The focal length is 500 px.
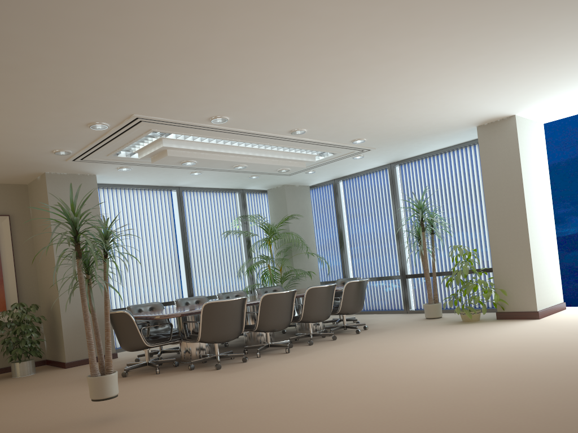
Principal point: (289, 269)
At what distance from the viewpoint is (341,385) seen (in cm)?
462

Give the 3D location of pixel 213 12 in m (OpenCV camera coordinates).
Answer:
(-0.55, -1.86, 3.61)

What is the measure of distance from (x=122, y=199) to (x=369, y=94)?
540 centimetres

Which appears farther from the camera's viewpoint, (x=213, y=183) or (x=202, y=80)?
(x=213, y=183)

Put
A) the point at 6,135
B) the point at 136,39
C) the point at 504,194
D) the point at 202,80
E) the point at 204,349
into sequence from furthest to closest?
the point at 504,194 > the point at 204,349 > the point at 6,135 > the point at 202,80 > the point at 136,39

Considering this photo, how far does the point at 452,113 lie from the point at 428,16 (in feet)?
10.2

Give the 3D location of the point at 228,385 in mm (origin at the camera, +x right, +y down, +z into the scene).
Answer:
(-625, 1207, 5176)

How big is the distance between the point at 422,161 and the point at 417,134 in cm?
186

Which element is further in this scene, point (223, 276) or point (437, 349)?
point (223, 276)

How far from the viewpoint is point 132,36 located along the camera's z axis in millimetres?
3824

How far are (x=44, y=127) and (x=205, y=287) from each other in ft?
17.1

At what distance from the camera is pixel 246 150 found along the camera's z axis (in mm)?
7548

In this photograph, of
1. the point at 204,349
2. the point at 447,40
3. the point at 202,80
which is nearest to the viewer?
the point at 447,40

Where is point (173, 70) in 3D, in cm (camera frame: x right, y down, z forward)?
(-105, -181, 451)

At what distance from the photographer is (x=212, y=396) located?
478cm

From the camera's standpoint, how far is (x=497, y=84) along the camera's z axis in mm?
5887

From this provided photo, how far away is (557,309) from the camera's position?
7.84m

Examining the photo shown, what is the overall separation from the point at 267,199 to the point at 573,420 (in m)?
9.28

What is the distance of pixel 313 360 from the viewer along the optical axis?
604cm

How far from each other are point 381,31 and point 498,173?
4.21 metres

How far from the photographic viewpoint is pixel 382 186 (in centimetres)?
1038

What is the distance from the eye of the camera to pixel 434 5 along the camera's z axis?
387 cm

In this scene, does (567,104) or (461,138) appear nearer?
(567,104)
